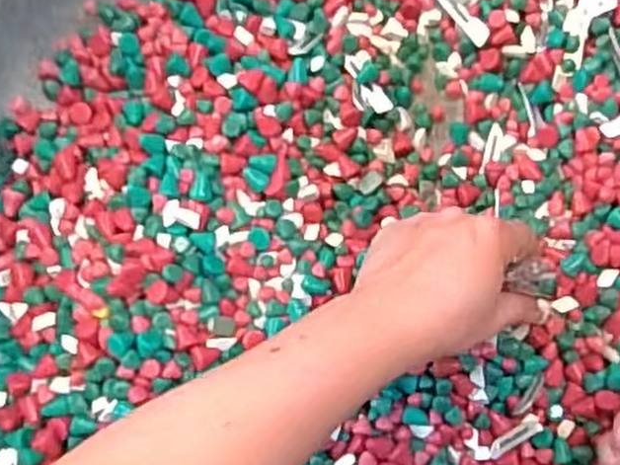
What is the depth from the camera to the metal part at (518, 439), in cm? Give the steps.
Opposite edges: (488, 456), (539, 421)
Physical size across the line of sight ≈ 3.8 cm
Apparent size = sqrt((539 - 488)^2 + (456 - 421)^2) = 62 px
Focal length ≈ 740 px
Distance = focal length * physical size / apparent size = 740 * 3.8 / 62 = 45.4 cm
